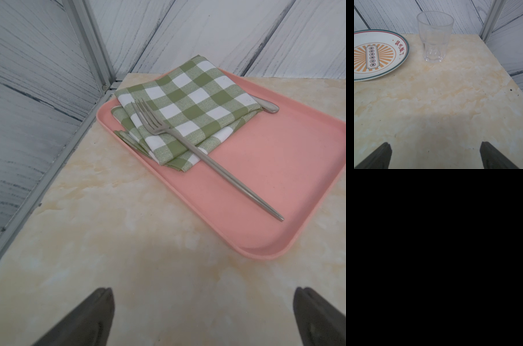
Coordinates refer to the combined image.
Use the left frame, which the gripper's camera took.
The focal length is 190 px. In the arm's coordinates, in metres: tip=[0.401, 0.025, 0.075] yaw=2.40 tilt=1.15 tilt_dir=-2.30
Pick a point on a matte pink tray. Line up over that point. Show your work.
Matte pink tray: pixel (273, 156)
Spot straight below the gripper: (197, 310)
Gap right in the image ≈ 0.093 m
Gap up in the image ≈ 0.145 m
Image right, in the arm's axes = (cos(yaw), sin(yaw)) = (cos(2.40), sin(2.40)) = (-0.737, 0.675)
Image up, in the arm's axes = (-sin(yaw), cos(yaw)) = (-0.675, -0.737)
Move = gap right * image right + gap up * image up = 0.093 * (-0.737, 0.675) + 0.145 * (-0.675, -0.737) = (-0.166, -0.044) m
Target = tip + move = (0.401, 0.025) + (-0.166, -0.044) = (0.235, -0.019) m
Distance to move = sqrt((-0.166)^2 + (-0.044)^2) = 0.172 m
Lined up before the move (within 0.02 m)? 0.172 >= 0.02, so no
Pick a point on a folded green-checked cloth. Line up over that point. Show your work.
Folded green-checked cloth: pixel (192, 98)
Spot straight below the gripper: (197, 310)
Gap right in the image ≈ -0.003 m
Gap up in the image ≈ 0.244 m
Image right, in the arm's axes = (cos(yaw), sin(yaw)) = (cos(2.40), sin(2.40)) = (-0.737, 0.675)
Image up, in the arm's axes = (-sin(yaw), cos(yaw)) = (-0.675, -0.737)
Move = gap right * image right + gap up * image up = -0.003 * (-0.737, 0.675) + 0.244 * (-0.675, -0.737) = (-0.162, -0.182) m
Target = tip + move = (0.401, 0.025) + (-0.162, -0.182) = (0.239, -0.157) m
Distance to move = sqrt((-0.162)^2 + (-0.182)^2) = 0.244 m
Lined up before the move (within 0.02 m)? 0.244 >= 0.02, so no
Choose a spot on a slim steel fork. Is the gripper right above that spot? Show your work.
Slim steel fork: pixel (201, 156)
Spot straight below the gripper: (197, 310)
Gap right in the image ≈ 0.007 m
Gap up in the image ≈ 0.139 m
Image right, in the arm's axes = (cos(yaw), sin(yaw)) = (cos(2.40), sin(2.40)) = (-0.737, 0.675)
Image up, in the arm's axes = (-sin(yaw), cos(yaw)) = (-0.675, -0.737)
Move = gap right * image right + gap up * image up = 0.007 * (-0.737, 0.675) + 0.139 * (-0.675, -0.737) = (-0.099, -0.098) m
Target = tip + move = (0.401, 0.025) + (-0.099, -0.098) = (0.302, -0.073) m
Distance to move = sqrt((-0.099)^2 + (-0.098)^2) = 0.139 m
Lined up (within 0.02 m)? 0.139 >= 0.02, so no
